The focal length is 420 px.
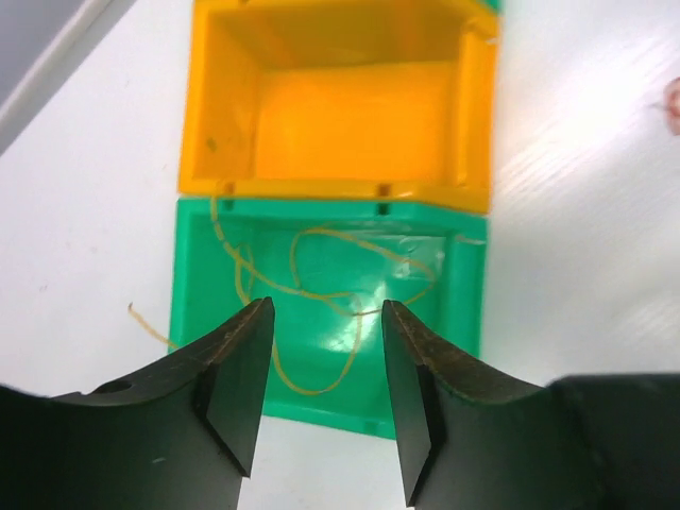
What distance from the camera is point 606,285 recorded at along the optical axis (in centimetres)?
25.4

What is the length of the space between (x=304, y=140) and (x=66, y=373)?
28.6 cm

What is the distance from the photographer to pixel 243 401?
108mm

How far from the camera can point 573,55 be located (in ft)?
0.862

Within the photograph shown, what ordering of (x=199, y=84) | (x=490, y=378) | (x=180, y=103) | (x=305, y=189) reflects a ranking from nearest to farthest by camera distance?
(x=490, y=378)
(x=305, y=189)
(x=199, y=84)
(x=180, y=103)

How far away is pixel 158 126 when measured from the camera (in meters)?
0.340

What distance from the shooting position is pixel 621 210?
253mm

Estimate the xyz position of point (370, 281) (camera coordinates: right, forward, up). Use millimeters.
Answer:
(19, 290, -14)

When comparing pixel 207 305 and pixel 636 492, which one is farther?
pixel 207 305

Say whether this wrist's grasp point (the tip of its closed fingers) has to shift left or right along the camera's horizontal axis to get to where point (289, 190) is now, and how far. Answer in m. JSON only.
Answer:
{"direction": "left", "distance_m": 0.023}

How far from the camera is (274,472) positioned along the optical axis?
12.00 inches

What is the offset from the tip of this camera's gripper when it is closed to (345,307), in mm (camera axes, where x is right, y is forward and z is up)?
(8, 144, -17)

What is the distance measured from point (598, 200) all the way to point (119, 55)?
1.275 ft

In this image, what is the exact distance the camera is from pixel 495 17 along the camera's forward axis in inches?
9.53

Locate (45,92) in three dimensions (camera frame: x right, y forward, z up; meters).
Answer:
(-0.273, 0.377, 0.154)

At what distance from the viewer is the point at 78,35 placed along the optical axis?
36.9 cm

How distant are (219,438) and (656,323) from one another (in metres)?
0.266

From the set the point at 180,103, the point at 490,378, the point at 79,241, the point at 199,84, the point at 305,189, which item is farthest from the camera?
the point at 79,241

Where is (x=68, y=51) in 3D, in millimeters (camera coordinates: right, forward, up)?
(-248, 372, 189)

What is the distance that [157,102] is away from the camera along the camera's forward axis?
1.118 ft

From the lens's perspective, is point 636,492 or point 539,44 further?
point 539,44

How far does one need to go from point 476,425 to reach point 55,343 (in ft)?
1.359

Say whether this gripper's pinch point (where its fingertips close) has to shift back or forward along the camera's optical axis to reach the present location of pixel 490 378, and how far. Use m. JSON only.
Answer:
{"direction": "back", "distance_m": 0.072}

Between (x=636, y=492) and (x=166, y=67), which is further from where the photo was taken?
(x=166, y=67)

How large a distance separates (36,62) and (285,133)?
0.263 metres

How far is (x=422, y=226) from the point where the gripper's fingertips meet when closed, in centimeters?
9.8

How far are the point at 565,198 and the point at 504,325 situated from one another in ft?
0.294
